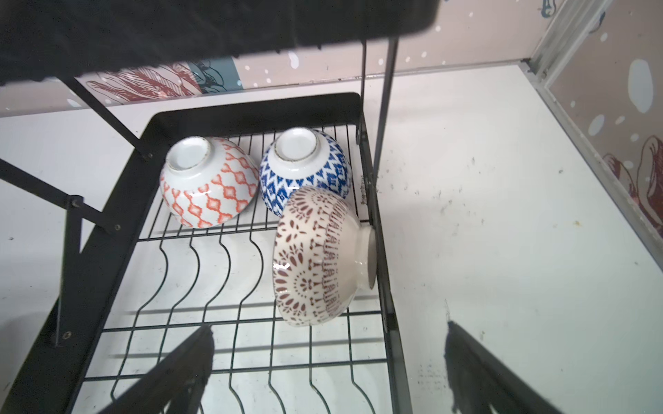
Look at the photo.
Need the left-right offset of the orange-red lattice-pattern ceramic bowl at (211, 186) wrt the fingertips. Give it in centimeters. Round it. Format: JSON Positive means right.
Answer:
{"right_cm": -13}
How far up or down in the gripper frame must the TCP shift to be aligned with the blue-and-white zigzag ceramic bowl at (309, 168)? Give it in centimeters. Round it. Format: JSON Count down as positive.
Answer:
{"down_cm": -1}
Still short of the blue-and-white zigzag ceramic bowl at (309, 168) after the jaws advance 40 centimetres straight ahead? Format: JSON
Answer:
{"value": false}
